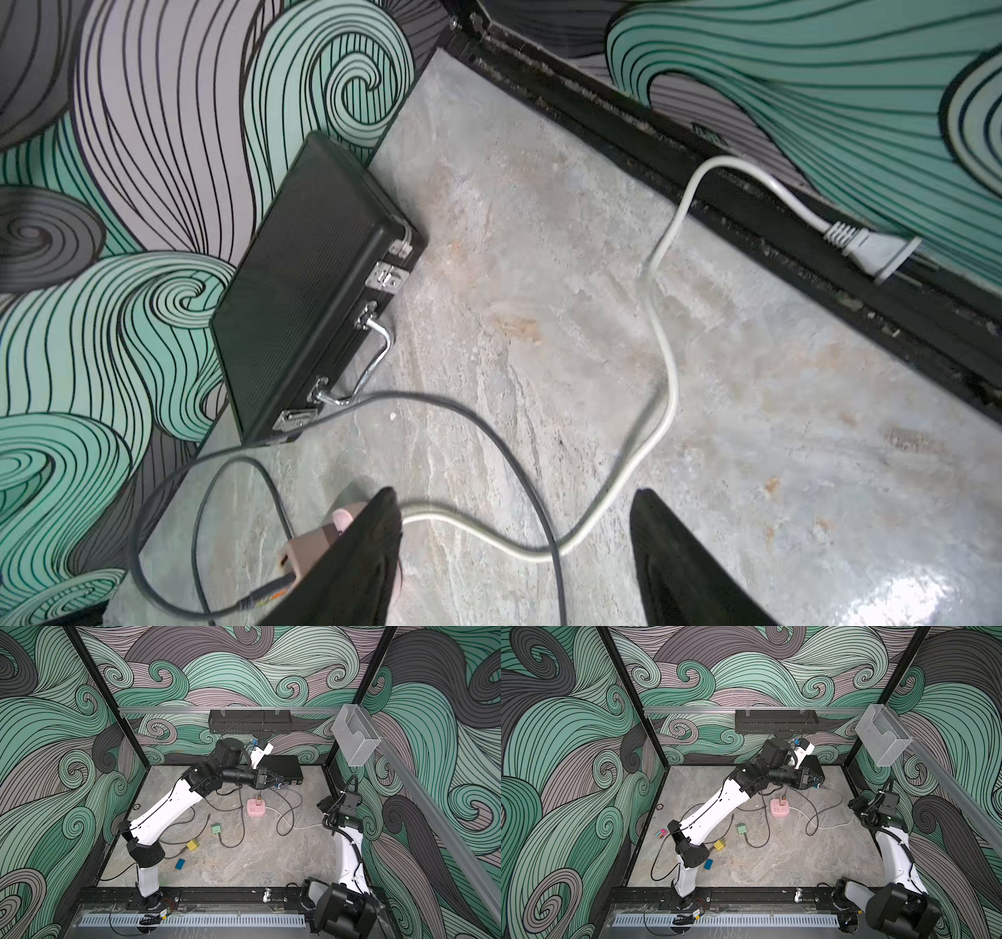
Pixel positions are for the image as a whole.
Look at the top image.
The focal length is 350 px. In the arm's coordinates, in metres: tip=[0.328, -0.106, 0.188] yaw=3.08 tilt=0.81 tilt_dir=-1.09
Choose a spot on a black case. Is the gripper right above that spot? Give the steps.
Black case: at (304, 288)
Where the gripper would land: (636, 435)
Error right in the picture ≈ -0.329 m
Error up in the picture ≈ 0.129 m
Picture right, in the arm's axes = (cos(yaw), sin(yaw)) = (cos(3.08), sin(3.08)) = (-0.998, 0.062)
Picture up, in the arm's axes = (-sin(yaw), cos(yaw)) = (-0.062, -0.998)
Move = error right × picture right + error up × picture up = -0.329 × (-0.998, 0.062) + 0.129 × (-0.062, -0.998) = (0.320, -0.149) m
Target = tip + move = (0.328, -0.106) + (0.320, -0.149) = (0.648, -0.255) m
Length of the move = √(0.320² + (-0.149)²) = 0.353 m
Lined up (within 0.02 m)? 0.353 ≥ 0.02, so no
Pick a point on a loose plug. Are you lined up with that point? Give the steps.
Loose plug: at (872, 251)
Where the gripper would land: (636, 435)
Error right in the picture ≈ 0.146 m
Error up in the picture ≈ 0.110 m
Picture right, in the arm's axes = (cos(yaw), sin(yaw)) = (cos(3.08), sin(3.08)) = (-0.998, 0.062)
Picture up, in the arm's axes = (-sin(yaw), cos(yaw)) = (-0.062, -0.998)
Move = error right × picture right + error up × picture up = 0.146 × (-0.998, 0.062) + 0.110 × (-0.062, -0.998) = (-0.153, -0.101) m
Target = tip + move = (0.328, -0.106) + (-0.153, -0.101) = (0.175, -0.207) m
Length of the move = √((-0.153)² + (-0.101)²) = 0.183 m
Lined up (within 0.02 m)? 0.183 ≥ 0.02, so no
